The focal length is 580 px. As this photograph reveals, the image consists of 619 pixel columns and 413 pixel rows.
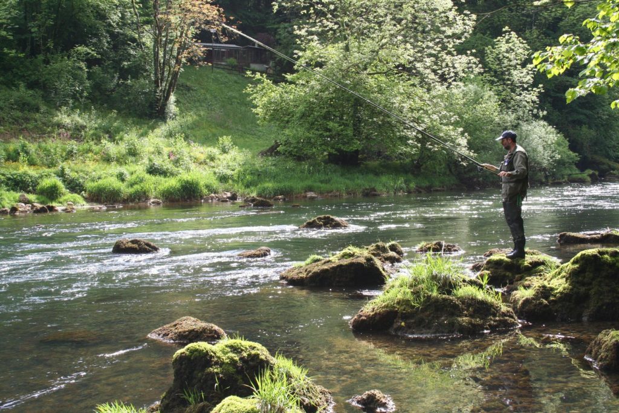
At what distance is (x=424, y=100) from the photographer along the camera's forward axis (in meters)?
33.4

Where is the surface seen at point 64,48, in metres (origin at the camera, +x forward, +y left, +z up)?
(40.94, 17.25, 11.17)

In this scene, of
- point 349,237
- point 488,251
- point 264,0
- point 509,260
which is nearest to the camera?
point 509,260

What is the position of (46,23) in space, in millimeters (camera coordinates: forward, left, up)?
(38031, 17210, 12001)

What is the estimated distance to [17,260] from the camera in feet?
42.3

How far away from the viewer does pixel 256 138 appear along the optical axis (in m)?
43.5

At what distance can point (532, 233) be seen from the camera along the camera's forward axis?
52.3ft

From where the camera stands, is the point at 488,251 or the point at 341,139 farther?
the point at 341,139

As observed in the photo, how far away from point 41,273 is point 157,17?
98.2 ft

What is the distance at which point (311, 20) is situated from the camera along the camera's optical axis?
35281 mm

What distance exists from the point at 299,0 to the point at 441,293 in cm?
3146

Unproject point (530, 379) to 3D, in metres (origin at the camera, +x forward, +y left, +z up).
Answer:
(5.52, -2.10, -1.65)

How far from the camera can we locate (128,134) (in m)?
34.0

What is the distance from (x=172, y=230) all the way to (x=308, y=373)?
12.6 meters

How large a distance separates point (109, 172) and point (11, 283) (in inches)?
729

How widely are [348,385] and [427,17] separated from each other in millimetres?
30818

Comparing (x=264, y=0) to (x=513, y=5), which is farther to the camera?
(x=264, y=0)

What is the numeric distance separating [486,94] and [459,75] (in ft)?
22.4

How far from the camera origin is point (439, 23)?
33.0 m

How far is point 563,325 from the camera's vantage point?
7.44 m

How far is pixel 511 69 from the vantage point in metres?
44.6

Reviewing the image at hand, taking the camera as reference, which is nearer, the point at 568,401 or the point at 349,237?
the point at 568,401

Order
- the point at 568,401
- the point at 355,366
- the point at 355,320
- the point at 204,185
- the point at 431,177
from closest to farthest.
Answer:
the point at 568,401 → the point at 355,366 → the point at 355,320 → the point at 204,185 → the point at 431,177
